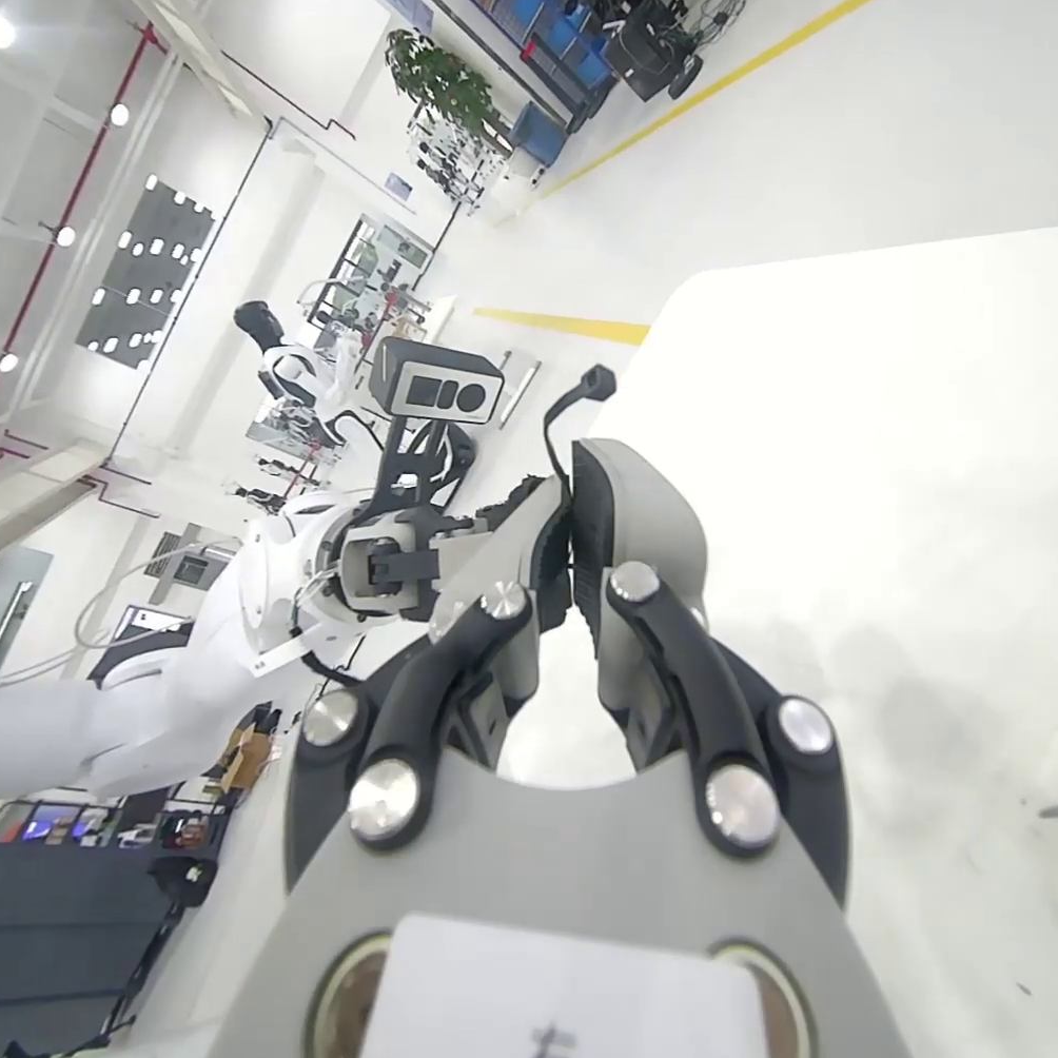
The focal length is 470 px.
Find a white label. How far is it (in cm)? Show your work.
Pixel: (464, 990)
Endpoints: (379, 987), (757, 987)
Span in pixels = 757 − 379 = 378 px
True span ≈ 3.6 cm
Distance = focal length × true span / span in pixels = 470 × 3.6 / 378 = 4.5 cm
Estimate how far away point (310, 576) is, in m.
0.263
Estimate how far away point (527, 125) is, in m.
4.561
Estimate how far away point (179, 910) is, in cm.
372.4
